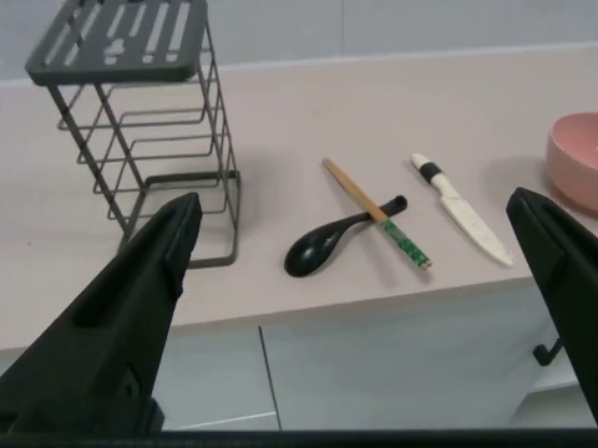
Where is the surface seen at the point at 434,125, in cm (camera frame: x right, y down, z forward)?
(20.5, -15.0, 60.6)

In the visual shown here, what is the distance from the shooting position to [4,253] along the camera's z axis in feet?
1.46

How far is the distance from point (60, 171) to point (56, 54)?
288mm

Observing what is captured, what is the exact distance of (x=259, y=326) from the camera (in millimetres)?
367

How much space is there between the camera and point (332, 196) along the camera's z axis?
48.2 cm

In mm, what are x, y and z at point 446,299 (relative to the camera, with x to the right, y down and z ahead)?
(139, 71, 373)

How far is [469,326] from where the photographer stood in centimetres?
44.0

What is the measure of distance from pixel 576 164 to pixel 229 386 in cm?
44.1

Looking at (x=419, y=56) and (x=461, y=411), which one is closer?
(x=461, y=411)

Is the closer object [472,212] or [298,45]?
[472,212]

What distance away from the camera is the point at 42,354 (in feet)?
0.25

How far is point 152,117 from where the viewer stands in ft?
2.17

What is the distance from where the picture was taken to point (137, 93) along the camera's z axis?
73.6 centimetres

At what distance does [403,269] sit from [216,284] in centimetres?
17.9

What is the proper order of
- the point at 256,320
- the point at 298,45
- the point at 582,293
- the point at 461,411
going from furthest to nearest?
1. the point at 298,45
2. the point at 461,411
3. the point at 256,320
4. the point at 582,293

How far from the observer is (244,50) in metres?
0.79

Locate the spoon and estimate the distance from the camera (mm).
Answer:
[310,250], 387 mm

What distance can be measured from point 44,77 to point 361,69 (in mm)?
606
